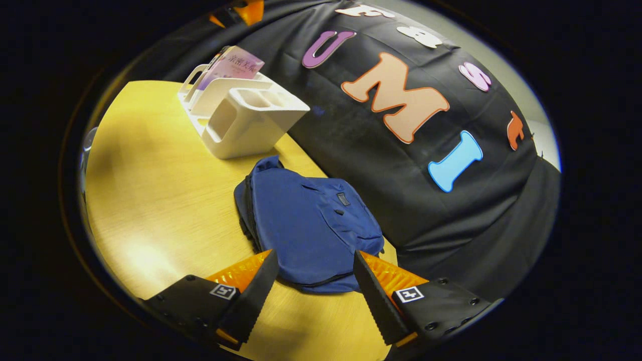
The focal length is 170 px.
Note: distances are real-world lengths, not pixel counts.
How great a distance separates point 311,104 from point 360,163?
14.37 inches

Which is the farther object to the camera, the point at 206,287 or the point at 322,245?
the point at 322,245

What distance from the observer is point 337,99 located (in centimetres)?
57.9

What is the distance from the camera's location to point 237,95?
0.227m

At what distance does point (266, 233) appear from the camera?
0.199m

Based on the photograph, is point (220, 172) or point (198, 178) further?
point (220, 172)

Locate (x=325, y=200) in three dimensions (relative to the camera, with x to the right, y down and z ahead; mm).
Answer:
(9, 37, 357)

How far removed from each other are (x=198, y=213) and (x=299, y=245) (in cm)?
15.7

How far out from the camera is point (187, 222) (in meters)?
0.152

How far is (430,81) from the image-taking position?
1.302ft

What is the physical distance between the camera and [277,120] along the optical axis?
0.312 metres

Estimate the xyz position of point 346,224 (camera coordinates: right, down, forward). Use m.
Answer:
(0.054, 0.096, 0.334)

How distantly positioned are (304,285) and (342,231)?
14.4 centimetres

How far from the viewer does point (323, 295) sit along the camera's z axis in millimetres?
217

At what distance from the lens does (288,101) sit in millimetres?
365

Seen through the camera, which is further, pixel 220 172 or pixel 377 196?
pixel 377 196

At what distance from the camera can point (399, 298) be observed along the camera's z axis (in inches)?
2.16

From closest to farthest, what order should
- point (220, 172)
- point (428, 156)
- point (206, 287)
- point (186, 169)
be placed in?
1. point (206, 287)
2. point (186, 169)
3. point (220, 172)
4. point (428, 156)

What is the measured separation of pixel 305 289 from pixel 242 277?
0.498ft

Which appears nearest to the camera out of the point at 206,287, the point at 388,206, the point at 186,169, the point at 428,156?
the point at 206,287

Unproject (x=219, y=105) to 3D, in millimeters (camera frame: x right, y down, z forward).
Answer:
(-196, -177, 231)

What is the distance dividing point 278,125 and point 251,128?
90mm

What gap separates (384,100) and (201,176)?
0.642 m
